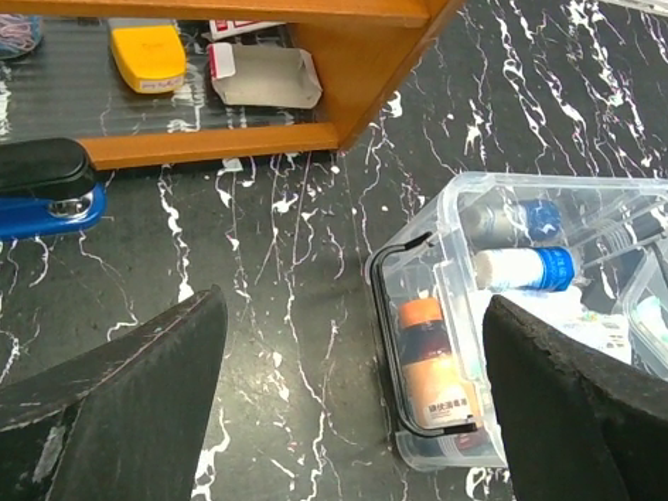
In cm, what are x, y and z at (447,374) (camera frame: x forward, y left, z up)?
(34.5, -7.1, -7.7)

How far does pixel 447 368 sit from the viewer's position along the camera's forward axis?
347mm

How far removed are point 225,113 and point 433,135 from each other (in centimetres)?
18.1

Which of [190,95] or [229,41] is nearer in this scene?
[190,95]

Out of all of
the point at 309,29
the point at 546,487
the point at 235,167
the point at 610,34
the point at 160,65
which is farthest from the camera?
the point at 610,34

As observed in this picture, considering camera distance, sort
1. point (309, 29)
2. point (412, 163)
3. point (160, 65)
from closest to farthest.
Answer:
point (160, 65) < point (309, 29) < point (412, 163)

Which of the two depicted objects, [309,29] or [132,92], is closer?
[132,92]

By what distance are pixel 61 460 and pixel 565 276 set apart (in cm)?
41.8

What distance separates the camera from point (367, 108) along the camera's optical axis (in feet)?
1.22

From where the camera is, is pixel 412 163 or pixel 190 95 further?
pixel 412 163

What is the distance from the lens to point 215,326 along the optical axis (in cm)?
14.5

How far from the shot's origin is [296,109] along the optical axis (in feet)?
1.41

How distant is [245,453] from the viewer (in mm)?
334

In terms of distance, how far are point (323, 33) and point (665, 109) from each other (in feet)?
1.49

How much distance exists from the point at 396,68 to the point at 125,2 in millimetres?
162

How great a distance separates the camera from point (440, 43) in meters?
0.53

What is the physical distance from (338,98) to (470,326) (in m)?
0.20

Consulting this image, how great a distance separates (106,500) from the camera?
85mm

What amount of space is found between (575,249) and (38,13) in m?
0.42

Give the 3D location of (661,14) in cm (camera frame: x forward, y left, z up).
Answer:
(70.3, -43.4, 31.2)

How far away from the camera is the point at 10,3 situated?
0.699 feet

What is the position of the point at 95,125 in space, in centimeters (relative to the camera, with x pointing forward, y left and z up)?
(36.7, 15.6, 8.2)

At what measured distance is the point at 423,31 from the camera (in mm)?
302
